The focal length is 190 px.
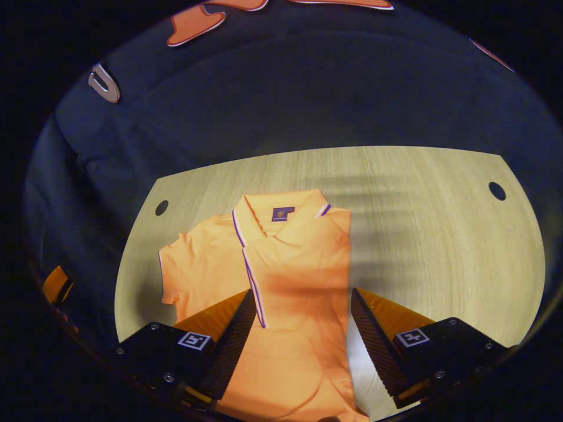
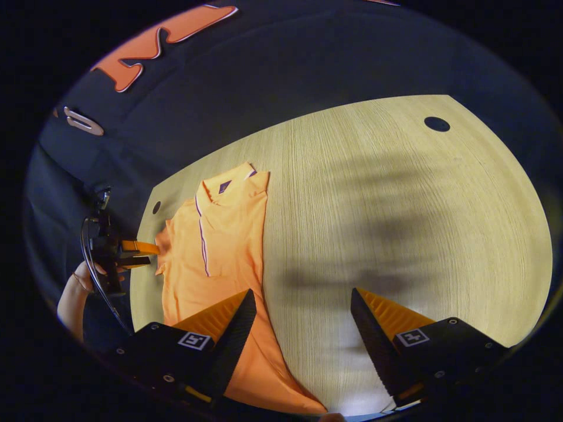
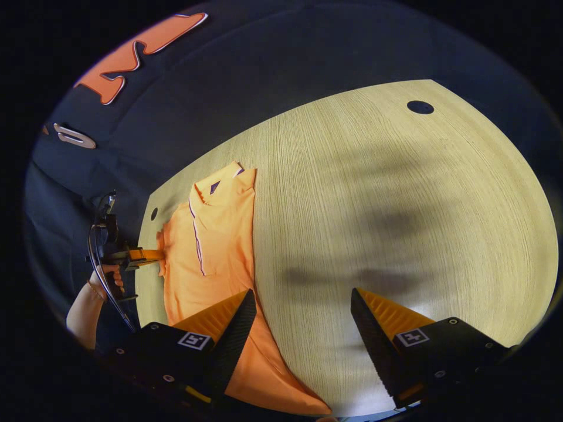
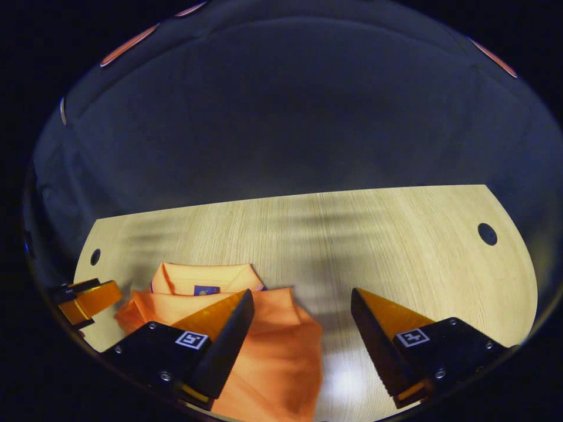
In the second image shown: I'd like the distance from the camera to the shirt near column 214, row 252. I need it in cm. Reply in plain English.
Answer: Maybe 32.3 cm.
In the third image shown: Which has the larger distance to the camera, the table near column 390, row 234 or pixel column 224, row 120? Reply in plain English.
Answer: The farther one is pixel column 224, row 120.
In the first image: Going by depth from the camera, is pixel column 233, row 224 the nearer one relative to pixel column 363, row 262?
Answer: no
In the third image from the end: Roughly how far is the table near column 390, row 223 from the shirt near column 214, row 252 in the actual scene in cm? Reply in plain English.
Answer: Close to 29.4 cm.
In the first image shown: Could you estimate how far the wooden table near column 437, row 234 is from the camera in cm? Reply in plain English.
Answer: 21.9 cm from the camera.
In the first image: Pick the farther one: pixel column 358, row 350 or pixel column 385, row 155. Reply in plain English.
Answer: Pixel column 385, row 155 is deeper.
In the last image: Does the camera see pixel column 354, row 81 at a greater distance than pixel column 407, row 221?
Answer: no
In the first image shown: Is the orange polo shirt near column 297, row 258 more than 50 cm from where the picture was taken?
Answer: no
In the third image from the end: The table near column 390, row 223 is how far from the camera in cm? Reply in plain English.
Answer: 21.1 cm.
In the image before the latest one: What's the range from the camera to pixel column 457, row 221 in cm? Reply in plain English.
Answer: 14.7 cm, roughly.
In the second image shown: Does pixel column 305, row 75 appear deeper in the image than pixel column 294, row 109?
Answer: no
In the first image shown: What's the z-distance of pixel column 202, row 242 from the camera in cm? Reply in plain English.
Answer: Close to 34.2 cm.
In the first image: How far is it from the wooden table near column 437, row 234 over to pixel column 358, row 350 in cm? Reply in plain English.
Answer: The distance is about 23.1 cm.
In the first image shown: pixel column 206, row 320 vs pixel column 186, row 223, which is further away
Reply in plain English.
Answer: Probably pixel column 186, row 223.
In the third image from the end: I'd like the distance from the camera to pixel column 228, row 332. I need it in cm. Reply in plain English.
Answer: Looks like 8.4 cm.
